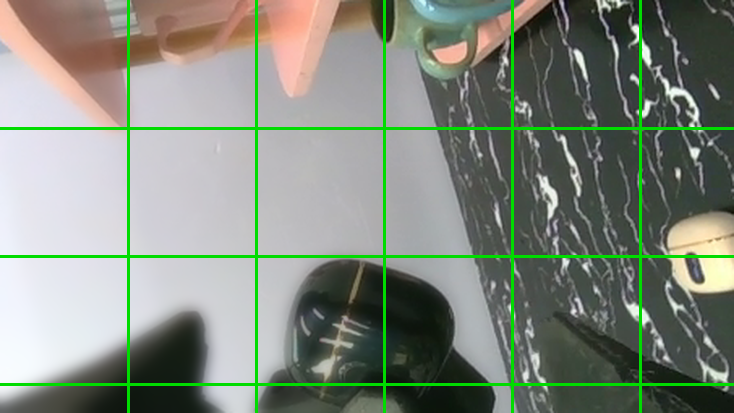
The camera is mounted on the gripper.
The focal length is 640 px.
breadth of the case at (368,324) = 44 millimetres.
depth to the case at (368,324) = 162 millimetres.
